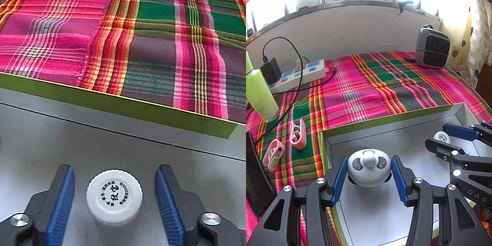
### For point column 200, row 53 and point column 174, row 242, how much farther from the camera is the first (cm)? Round it.
11 cm

### For point column 173, row 100 and the printed ribbed cap @ column 114, row 196, how much farther from the camera is the first (cm)? Round it.
5 cm

### For point column 114, row 173 and point column 202, row 235, how much farther from the camera is the first (cm)? Round it.
4 cm

### What's the z-distance of point column 206, row 134 from the camera (cm)? Round it.
13 cm

### What is the distance between the camera and point column 242, row 8 (cm)? Round it.
24 cm

### Give me the direct distance from the printed ribbed cap @ column 114, row 196 to point column 174, row 242. (in cm) Round it.
4 cm

### For the log: distance between point column 242, row 8 and point column 206, row 134 (cm)? Round it.
20 cm

